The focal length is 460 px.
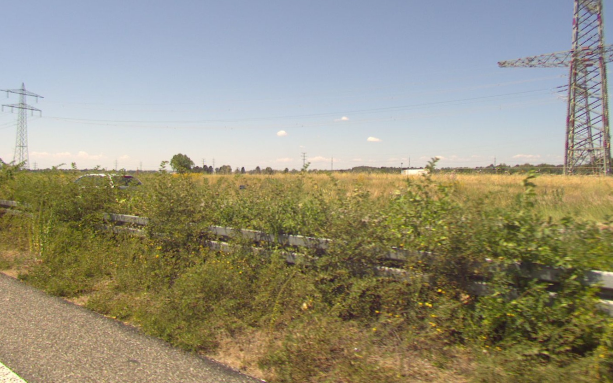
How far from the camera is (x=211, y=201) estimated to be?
607 cm

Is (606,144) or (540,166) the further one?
(606,144)

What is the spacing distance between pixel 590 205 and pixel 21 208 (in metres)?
22.8

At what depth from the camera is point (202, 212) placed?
21.0 feet

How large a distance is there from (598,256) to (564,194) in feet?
74.5

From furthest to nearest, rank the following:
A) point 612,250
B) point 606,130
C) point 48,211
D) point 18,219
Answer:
1. point 606,130
2. point 18,219
3. point 48,211
4. point 612,250

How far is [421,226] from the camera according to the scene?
13.6 ft

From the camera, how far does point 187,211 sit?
644 centimetres

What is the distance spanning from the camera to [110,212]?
284 inches

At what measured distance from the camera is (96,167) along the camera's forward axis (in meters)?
7.21

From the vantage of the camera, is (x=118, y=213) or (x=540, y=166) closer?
(x=540, y=166)

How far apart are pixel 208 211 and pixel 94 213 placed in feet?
8.09

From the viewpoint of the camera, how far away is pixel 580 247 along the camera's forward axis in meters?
3.55

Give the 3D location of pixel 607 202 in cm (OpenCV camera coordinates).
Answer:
(1343, 44, 2175)

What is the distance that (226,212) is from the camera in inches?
240

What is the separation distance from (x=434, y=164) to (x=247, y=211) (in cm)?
246

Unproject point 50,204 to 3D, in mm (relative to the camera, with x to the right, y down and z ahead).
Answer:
(-4695, 239, 8125)

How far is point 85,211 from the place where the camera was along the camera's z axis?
7.71m

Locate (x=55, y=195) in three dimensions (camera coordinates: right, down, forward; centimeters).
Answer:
(-489, 8, 862)

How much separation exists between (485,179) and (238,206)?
1114 inches

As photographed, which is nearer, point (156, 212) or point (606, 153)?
point (156, 212)

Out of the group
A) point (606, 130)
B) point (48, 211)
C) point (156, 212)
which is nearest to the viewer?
point (156, 212)

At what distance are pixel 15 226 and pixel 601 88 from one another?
94.7m
